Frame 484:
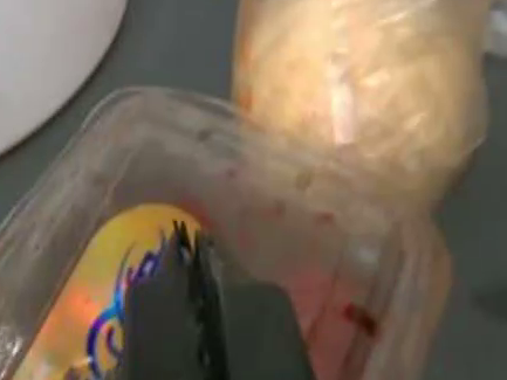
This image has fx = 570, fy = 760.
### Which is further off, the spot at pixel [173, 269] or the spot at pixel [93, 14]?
The spot at pixel [93, 14] is the more distant one.

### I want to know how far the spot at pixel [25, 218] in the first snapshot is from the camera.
The spot at pixel [25, 218] in the first snapshot sits about 7 inches away.

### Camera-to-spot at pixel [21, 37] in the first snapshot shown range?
The spot at pixel [21, 37] in the first snapshot shown sits about 8 inches away.

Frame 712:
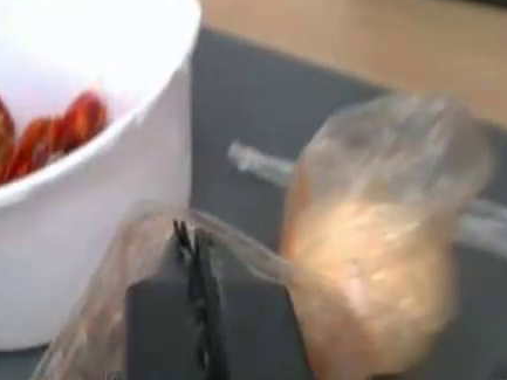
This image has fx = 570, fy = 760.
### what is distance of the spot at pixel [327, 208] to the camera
About 10 inches from the camera.

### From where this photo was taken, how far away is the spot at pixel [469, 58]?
I'd say 18 inches.

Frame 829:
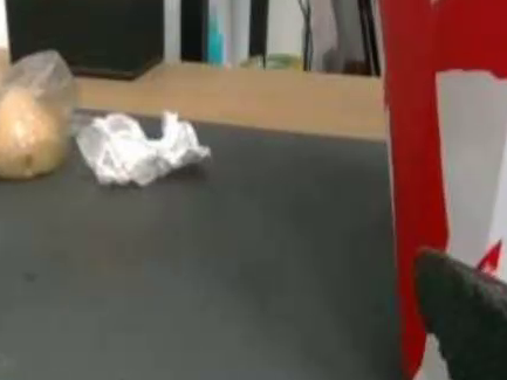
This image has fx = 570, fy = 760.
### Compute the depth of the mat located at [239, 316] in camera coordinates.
Looks like 14 inches.

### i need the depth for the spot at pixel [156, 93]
I'd estimate 28 inches.

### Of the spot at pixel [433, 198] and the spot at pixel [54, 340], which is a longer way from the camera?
It would be the spot at pixel [54, 340].

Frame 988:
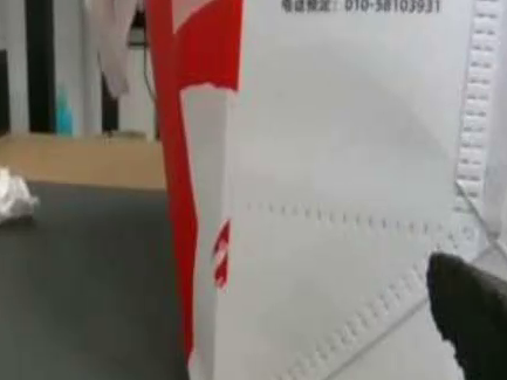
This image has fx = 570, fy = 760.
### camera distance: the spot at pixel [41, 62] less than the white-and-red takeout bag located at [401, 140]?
No.

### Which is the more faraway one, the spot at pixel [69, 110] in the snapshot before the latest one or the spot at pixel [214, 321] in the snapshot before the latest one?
The spot at pixel [69, 110] in the snapshot before the latest one, I'd say.

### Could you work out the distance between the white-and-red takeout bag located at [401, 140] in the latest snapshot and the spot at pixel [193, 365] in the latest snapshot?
About 5 inches.

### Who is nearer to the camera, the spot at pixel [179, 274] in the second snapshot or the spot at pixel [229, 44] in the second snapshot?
Should be the spot at pixel [179, 274] in the second snapshot.

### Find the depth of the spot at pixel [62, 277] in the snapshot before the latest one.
Close to 14 inches.

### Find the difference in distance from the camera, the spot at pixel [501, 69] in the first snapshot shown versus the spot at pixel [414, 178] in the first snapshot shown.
Around 2 inches deeper.

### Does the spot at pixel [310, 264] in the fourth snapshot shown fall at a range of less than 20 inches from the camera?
Yes.

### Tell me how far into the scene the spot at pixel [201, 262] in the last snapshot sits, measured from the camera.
About 10 inches.

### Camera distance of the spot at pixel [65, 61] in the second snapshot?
The spot at pixel [65, 61] in the second snapshot sits about 17 inches away.

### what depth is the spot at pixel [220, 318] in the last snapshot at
Approximately 10 inches.

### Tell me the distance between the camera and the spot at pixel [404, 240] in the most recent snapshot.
The depth is 9 inches.

